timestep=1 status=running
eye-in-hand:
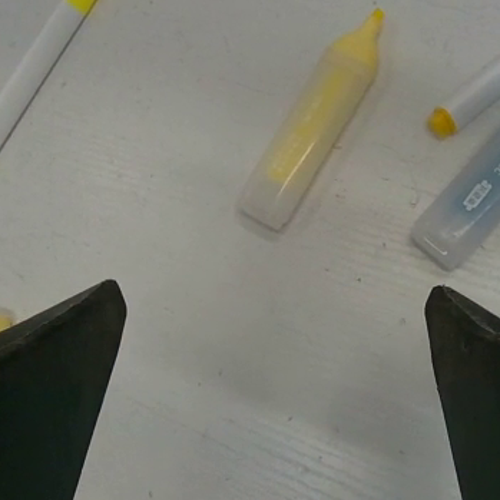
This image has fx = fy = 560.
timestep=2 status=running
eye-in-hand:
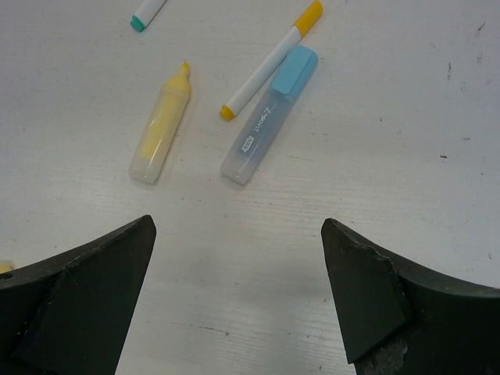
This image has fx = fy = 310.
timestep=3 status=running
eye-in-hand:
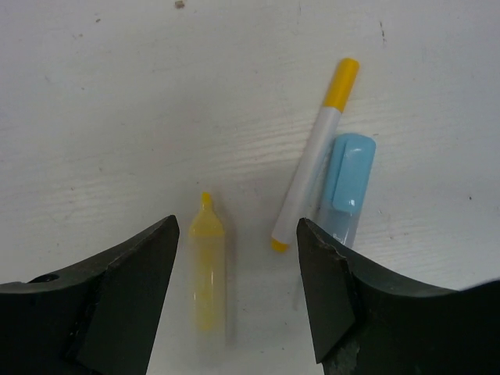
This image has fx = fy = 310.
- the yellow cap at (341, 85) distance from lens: 7 inches
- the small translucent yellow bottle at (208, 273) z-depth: 7 inches
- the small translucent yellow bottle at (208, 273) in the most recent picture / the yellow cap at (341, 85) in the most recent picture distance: 6 inches
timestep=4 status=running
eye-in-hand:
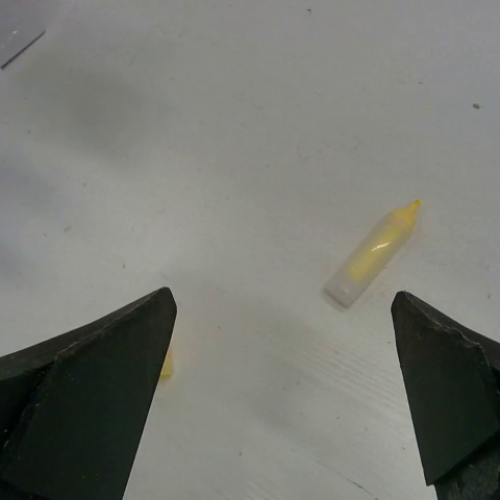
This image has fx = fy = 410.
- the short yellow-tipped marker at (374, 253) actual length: 4 inches
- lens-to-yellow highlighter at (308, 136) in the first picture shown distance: 9 inches
